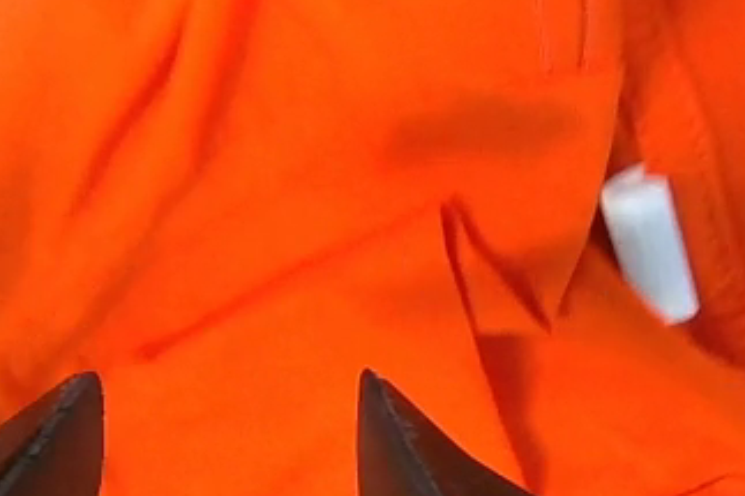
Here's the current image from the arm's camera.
> How far must you still advance to be level with the orange cloth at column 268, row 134?
5.7 centimeters
> Going 6.4 centimeters along the direction the fingers point: short of the small white tag still?
nope
> Which way, and how far, should the hand shift sideways to be centered on the small white tag?
7.1 centimeters to the right
